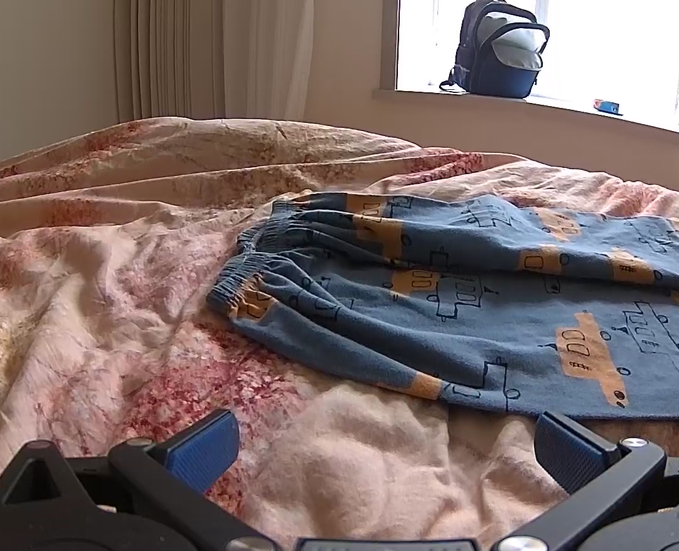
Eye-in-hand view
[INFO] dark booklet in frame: no
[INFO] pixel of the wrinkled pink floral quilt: x=70, y=307
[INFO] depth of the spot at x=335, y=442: 21.7 cm
